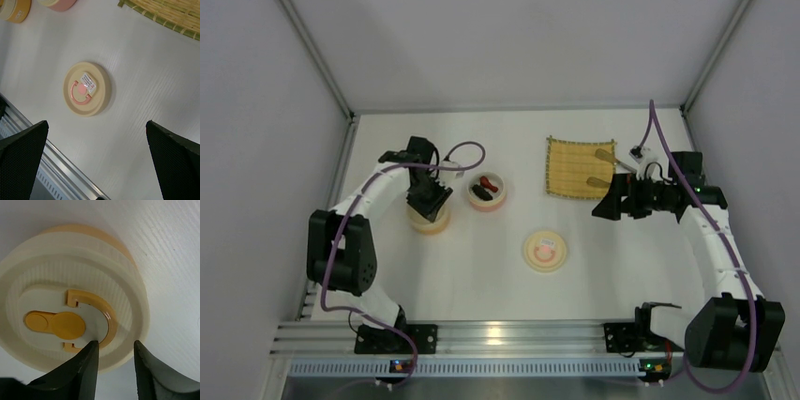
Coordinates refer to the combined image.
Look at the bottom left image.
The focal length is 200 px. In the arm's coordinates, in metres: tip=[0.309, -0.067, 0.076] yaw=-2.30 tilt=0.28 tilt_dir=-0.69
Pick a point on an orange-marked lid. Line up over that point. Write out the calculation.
Orange-marked lid: pixel (66, 315)
Spot straight below the gripper: (114, 345)
Error right in the image ≈ -0.032 m
Error up in the image ≈ 0.029 m
Image right, in the arm's axes = (cos(yaw), sin(yaw)) = (cos(-2.30), sin(-2.30)) = (-0.666, -0.746)
Image up, in the arm's axes = (-sin(yaw), cos(yaw)) = (0.746, -0.666)
Move = error right × image right + error up × image up = -0.032 × (-0.666, -0.746) + 0.029 × (0.746, -0.666) = (0.043, 0.005) m
Goal = tip + move = (0.309, -0.067) + (0.043, 0.005) = (0.352, -0.062) m
Distance to move = √(0.043² + 0.005²) = 0.043 m
Already lined up (within 0.02 m)? 0.043 ≥ 0.02, so no
